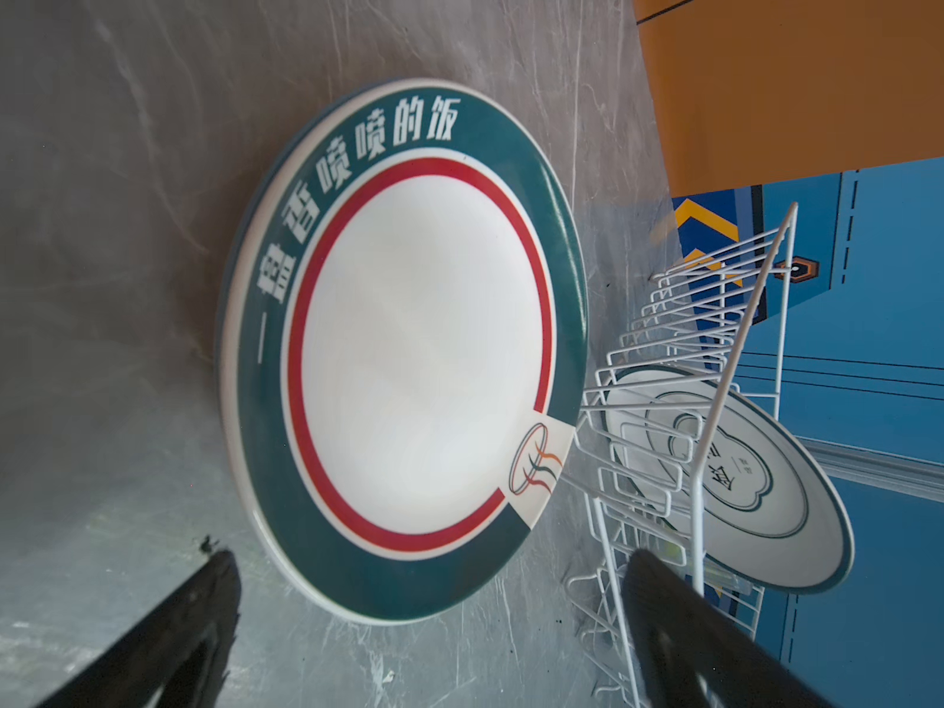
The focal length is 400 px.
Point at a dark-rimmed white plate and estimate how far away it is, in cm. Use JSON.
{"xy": [415, 350], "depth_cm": 17.8}
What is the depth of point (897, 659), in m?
0.60
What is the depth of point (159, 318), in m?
0.13
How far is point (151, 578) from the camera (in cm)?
13.2
